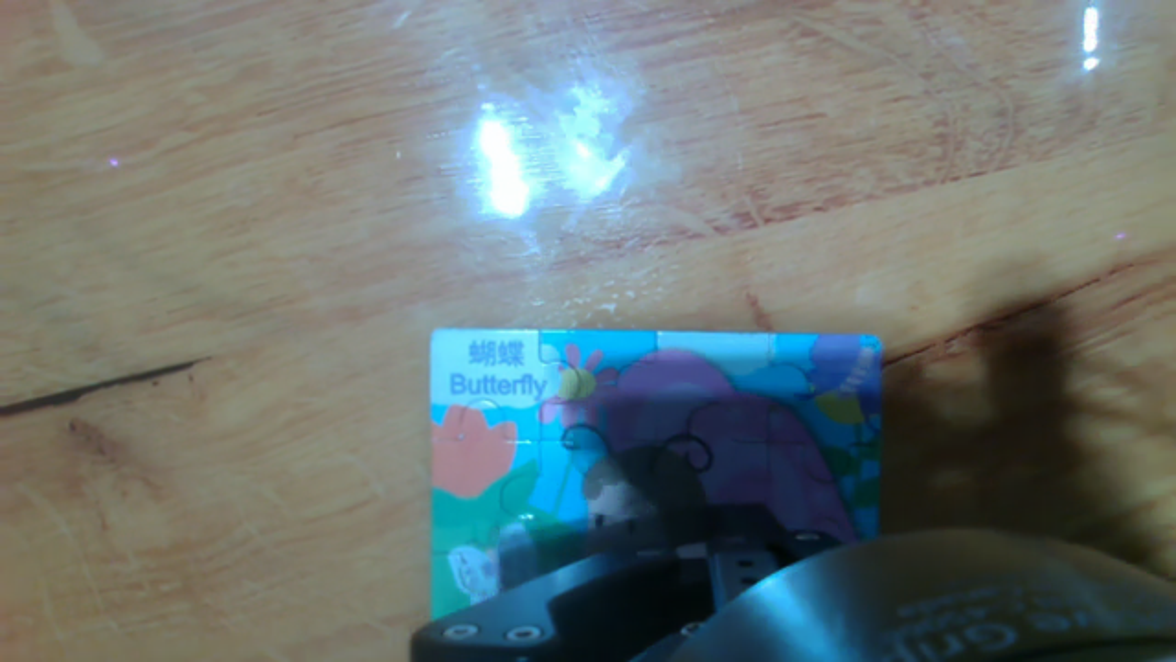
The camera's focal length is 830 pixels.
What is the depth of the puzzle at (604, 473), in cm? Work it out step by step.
Actual size ≈ 12.1 cm
Opposite edges: (432, 473), (879, 473)
Size in pixels = 879 − 432 = 447 px
Depth = focal length × actual size / size in pixels = 830 × 12.1 / 447 = 22.5 cm
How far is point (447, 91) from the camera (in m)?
0.220
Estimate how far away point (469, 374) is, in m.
0.223
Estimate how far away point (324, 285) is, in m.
0.223
